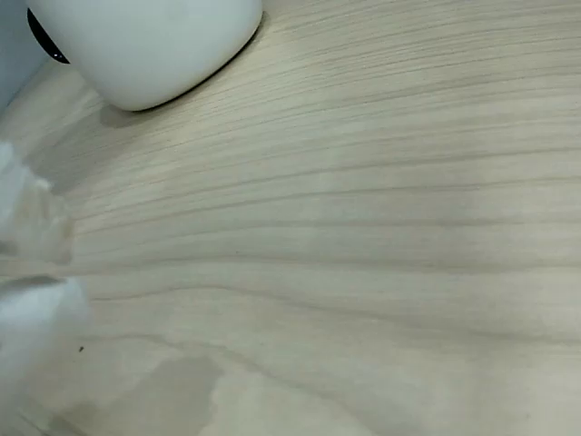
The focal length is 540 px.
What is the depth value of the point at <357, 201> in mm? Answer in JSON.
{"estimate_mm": 110}
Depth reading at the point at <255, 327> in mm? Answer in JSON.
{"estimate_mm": 100}
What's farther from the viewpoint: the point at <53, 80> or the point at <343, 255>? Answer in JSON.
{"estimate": "point at <53, 80>"}
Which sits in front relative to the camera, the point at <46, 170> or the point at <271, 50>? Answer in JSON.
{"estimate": "point at <271, 50>"}
